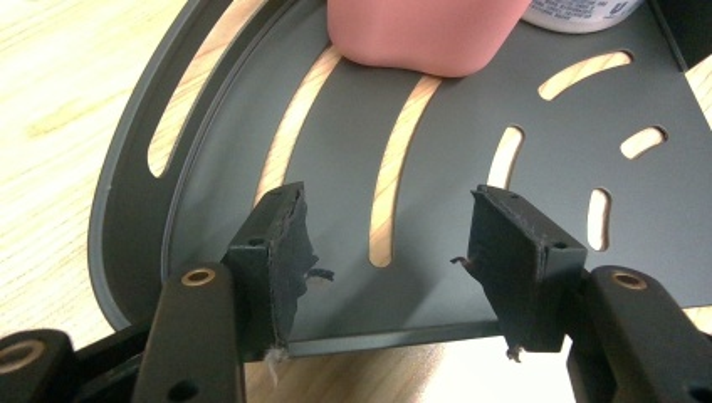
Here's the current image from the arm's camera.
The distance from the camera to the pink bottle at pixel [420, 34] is 12.7 cm.
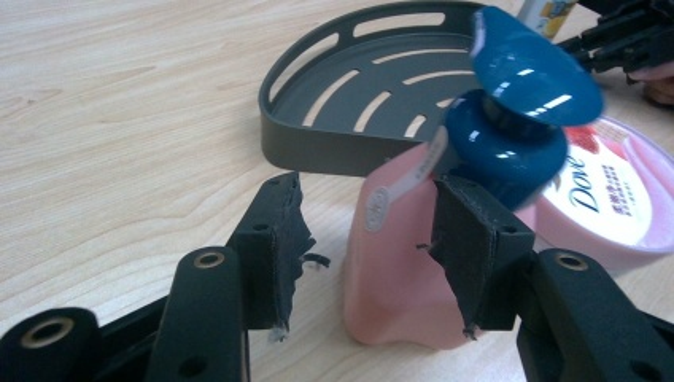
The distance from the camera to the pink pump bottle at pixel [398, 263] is 12.7 cm.
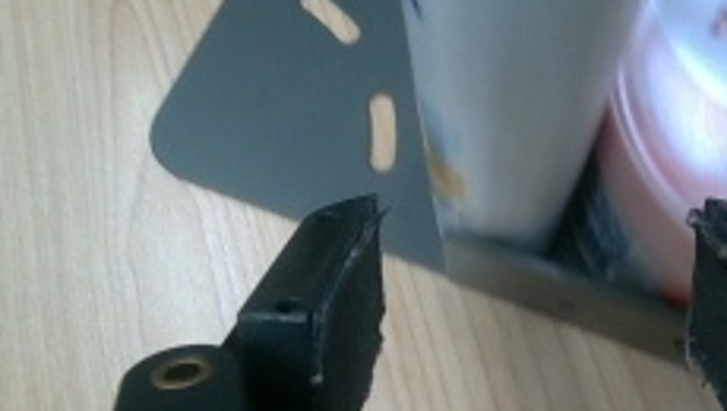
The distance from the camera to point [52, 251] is 21.2 cm.
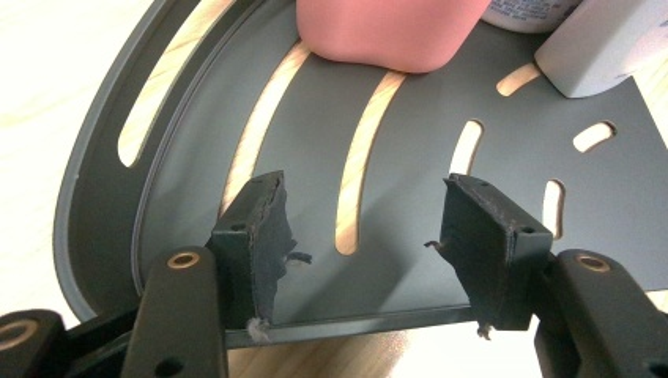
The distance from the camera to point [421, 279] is 11.9 cm.
